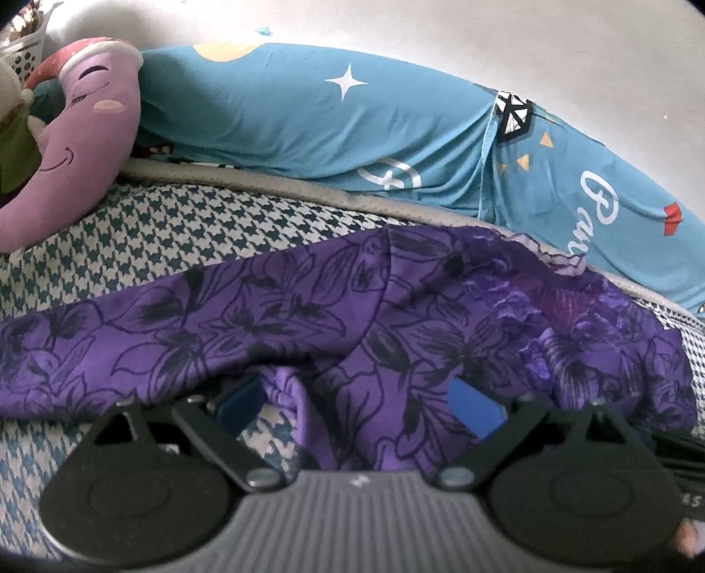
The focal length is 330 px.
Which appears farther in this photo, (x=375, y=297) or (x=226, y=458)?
(x=375, y=297)

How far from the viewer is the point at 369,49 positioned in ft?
1.151

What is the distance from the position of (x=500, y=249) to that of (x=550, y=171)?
0.153 metres

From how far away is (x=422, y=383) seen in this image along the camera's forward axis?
0.716 ft

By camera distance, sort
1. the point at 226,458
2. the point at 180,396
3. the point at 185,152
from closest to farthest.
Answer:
1. the point at 226,458
2. the point at 180,396
3. the point at 185,152

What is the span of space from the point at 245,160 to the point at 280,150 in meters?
0.047

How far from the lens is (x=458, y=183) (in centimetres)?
35.9

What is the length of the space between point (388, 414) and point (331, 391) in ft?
0.130

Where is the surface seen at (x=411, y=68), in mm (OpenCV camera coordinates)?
(62, -282, 317)

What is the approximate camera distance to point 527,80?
0.340 m

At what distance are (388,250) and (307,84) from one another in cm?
23.1

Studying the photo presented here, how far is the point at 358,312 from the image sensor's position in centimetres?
24.9

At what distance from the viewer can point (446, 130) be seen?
33.4 centimetres

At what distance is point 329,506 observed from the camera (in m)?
0.052

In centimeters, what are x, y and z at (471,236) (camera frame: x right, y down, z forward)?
(10.6, -6.3, 29.5)

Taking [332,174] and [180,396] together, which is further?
[332,174]

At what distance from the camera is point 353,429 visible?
0.190 m
